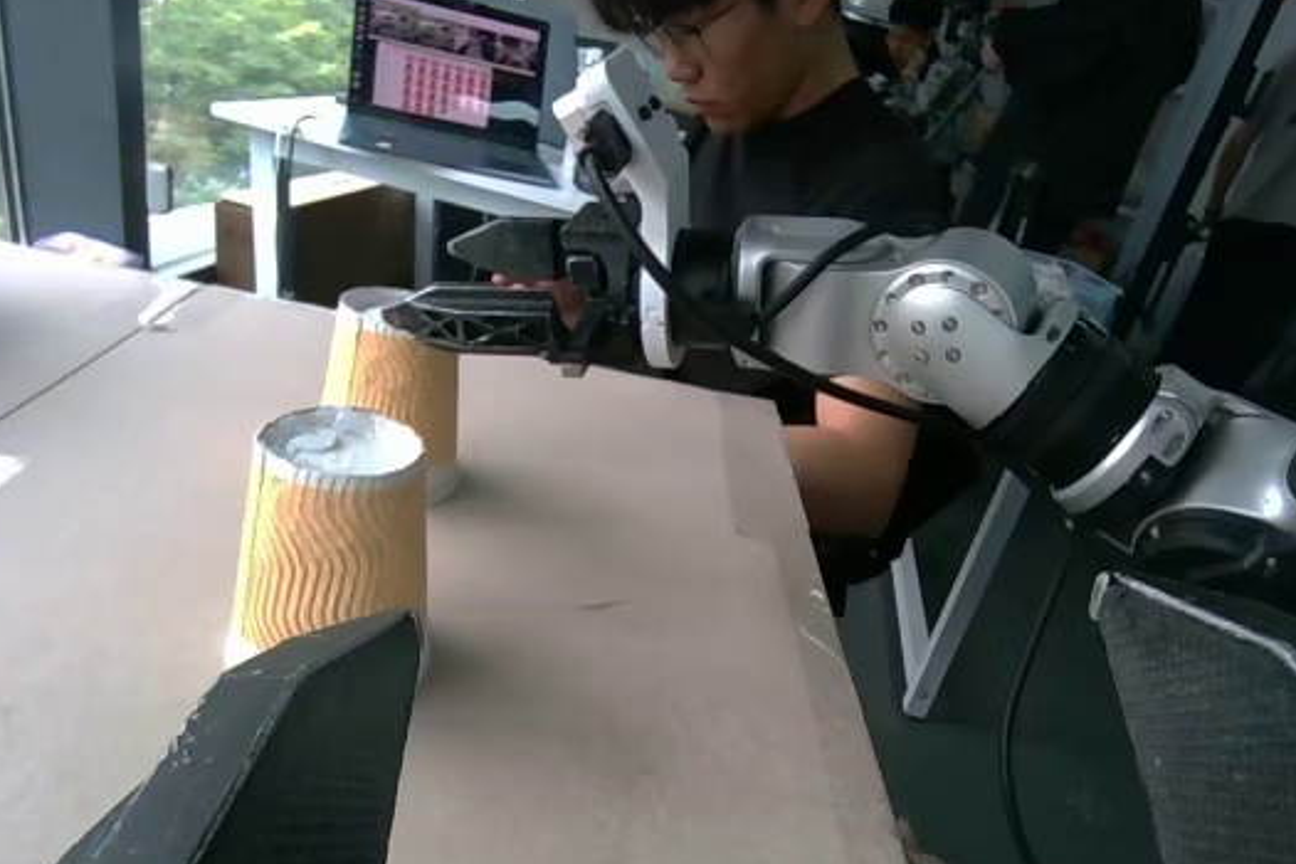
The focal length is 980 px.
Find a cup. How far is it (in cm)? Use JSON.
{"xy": [334, 514], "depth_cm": 29.8}
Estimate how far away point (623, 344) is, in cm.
39.9
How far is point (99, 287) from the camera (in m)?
0.60
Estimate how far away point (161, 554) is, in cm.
38.4
